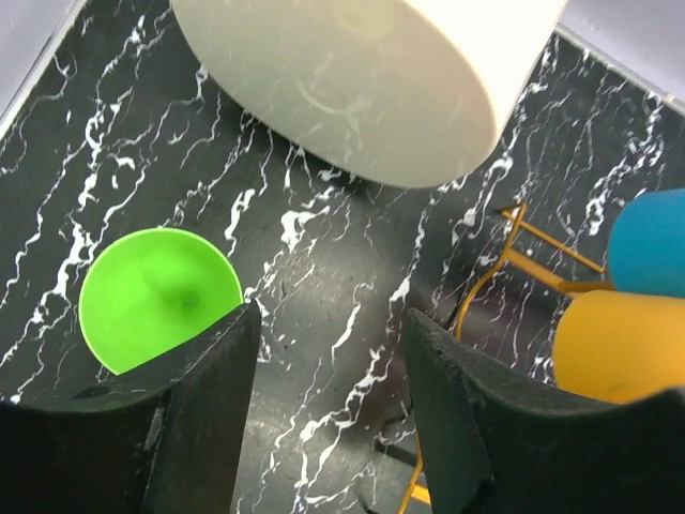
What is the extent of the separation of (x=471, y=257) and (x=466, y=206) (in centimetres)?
5.5

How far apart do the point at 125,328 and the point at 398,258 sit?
0.847 ft

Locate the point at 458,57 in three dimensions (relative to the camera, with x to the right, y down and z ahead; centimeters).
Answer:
(5.6, -9.2, 18.8)

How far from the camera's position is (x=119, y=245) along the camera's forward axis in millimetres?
219

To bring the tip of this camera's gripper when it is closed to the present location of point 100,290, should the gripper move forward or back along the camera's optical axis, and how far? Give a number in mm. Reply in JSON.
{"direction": "forward", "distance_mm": 78}

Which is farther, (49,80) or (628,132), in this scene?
(628,132)

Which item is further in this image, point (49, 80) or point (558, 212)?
point (558, 212)

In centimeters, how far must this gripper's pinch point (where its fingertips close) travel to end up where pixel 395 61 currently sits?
13.8

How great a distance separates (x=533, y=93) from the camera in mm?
470

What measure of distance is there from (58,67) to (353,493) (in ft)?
1.562

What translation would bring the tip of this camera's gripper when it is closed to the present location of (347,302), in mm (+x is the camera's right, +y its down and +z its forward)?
(14, 23, 260)

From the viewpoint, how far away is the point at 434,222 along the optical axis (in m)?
0.434

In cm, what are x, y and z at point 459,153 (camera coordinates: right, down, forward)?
(7.8, -6.7, 26.2)

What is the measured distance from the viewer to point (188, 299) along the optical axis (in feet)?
1.037

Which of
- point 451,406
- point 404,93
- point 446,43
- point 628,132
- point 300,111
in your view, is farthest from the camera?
point 628,132

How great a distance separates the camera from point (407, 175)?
0.335m

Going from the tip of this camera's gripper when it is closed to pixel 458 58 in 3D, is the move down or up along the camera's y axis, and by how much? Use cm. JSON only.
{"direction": "up", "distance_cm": 11.0}

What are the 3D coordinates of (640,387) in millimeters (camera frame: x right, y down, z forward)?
(143, 60, 194)

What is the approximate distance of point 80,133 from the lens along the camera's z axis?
14.55 inches

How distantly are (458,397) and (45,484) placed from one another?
66 mm

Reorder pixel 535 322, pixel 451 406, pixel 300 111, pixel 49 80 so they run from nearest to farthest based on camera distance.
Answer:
pixel 451 406 → pixel 300 111 → pixel 49 80 → pixel 535 322

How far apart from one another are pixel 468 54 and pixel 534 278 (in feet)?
1.085

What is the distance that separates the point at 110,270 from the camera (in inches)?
9.08

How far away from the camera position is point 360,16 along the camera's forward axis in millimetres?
194

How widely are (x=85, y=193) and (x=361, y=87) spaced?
0.268m

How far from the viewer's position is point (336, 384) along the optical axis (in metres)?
0.402

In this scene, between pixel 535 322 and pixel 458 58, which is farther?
pixel 535 322
